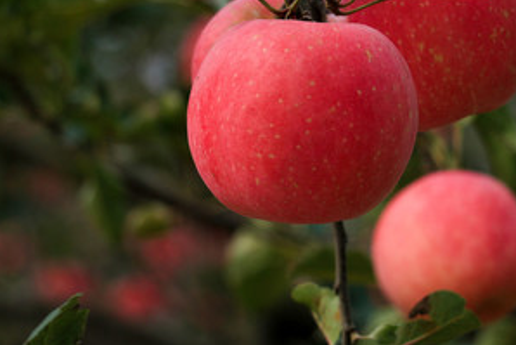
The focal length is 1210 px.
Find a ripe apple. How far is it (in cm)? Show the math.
Pixel: (302, 120)
Edge pixels: (187, 127), (416, 111)
Apparent size = sqrt((416 - 187)^2 + (127 - 111)^2) = 230 px
True size ≈ 8.2 cm
Distance from the camera = focal length * true size / apparent size = 1210 * 8.2 / 230 = 43.1 cm
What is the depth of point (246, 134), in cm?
43.7
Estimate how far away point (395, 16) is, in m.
0.49
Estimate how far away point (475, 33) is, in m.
0.49
